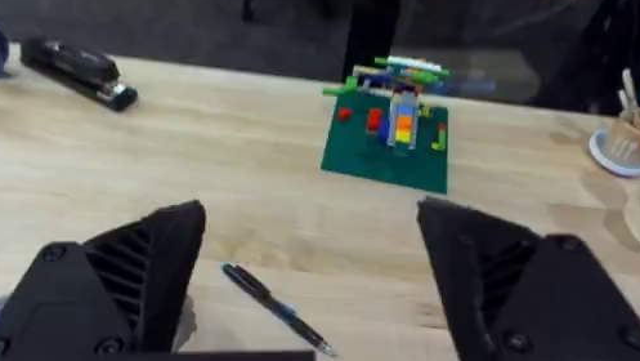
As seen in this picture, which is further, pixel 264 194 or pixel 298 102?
pixel 298 102

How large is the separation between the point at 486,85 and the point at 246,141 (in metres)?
1.604

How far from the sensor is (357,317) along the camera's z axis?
1.576ft

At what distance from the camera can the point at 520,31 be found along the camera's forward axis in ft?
7.642

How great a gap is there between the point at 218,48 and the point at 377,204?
1.759 meters

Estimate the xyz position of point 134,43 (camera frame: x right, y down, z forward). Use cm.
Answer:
(-83.5, -61.8, 209.7)

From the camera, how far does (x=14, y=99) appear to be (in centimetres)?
61.9

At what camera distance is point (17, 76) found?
646mm

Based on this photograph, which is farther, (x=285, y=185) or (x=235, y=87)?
(x=235, y=87)

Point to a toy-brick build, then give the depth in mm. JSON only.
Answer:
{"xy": [390, 126], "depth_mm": 563}

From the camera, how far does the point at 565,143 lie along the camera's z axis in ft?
2.185

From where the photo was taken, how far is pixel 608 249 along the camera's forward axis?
1.842ft

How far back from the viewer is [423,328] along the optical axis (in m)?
0.480

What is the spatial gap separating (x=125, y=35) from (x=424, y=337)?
82.28 inches

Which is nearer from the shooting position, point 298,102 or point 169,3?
point 298,102

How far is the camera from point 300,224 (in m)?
0.541

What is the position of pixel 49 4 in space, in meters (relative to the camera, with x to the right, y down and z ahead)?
(-1.294, -0.842, 2.215)

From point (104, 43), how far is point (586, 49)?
2.241m
